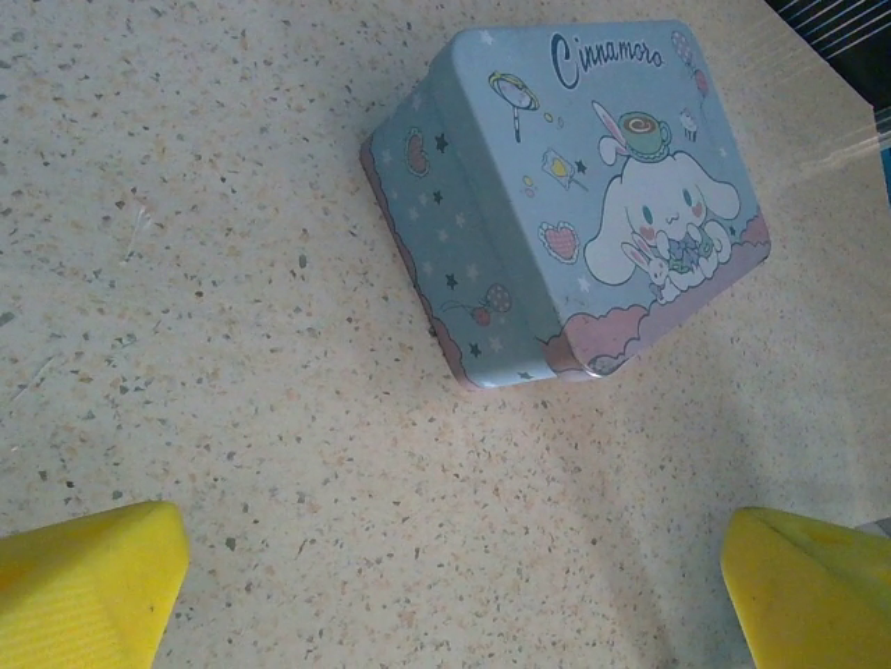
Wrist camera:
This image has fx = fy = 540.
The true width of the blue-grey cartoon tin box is 12.6 cm.
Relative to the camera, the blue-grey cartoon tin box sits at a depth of 20.1 cm.
